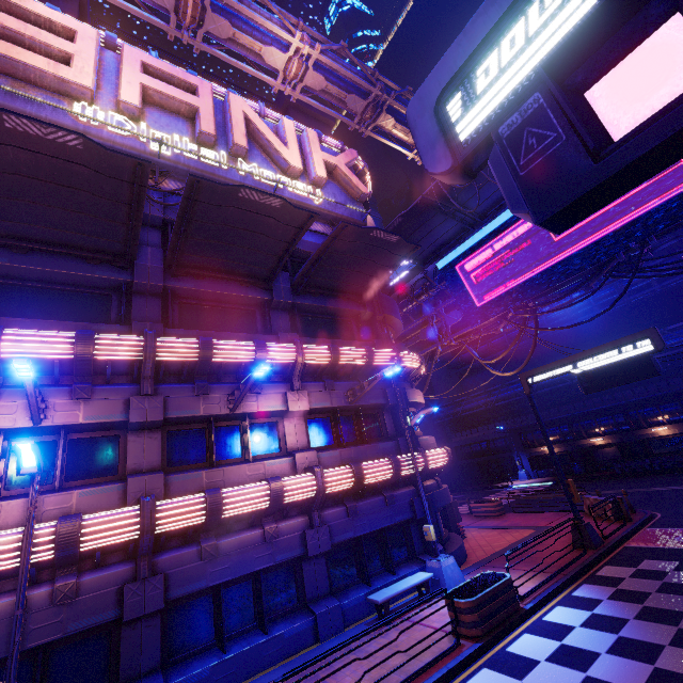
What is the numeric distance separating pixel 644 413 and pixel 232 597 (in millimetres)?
36776

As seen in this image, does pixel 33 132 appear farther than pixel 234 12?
No

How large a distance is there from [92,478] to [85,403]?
2048mm

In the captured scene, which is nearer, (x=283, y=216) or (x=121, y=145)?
(x=283, y=216)

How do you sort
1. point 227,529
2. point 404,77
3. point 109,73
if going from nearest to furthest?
point 227,529 < point 109,73 < point 404,77

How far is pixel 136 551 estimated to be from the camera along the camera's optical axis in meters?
8.77

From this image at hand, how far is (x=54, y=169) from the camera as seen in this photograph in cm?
838

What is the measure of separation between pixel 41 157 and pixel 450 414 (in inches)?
1789

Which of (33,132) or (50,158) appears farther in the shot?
(50,158)

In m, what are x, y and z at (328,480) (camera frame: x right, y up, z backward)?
(-0.45, -4.70, -11.52)

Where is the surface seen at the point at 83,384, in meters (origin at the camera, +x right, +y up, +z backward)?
(-7.18, -1.20, -9.51)

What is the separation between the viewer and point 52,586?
777cm

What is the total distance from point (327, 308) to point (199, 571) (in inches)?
425

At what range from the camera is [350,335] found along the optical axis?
1694 centimetres

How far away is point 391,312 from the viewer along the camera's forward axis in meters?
18.4

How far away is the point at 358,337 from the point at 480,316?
7329 millimetres

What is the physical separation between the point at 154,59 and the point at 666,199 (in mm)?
20601

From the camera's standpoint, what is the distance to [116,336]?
9766 mm

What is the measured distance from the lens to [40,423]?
8.66m

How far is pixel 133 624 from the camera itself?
27.9ft

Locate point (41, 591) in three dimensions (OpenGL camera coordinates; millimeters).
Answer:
(-6704, -5585, -7621)

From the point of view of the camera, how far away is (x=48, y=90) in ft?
37.4

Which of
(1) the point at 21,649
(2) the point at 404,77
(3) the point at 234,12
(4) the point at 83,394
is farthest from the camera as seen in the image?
(2) the point at 404,77
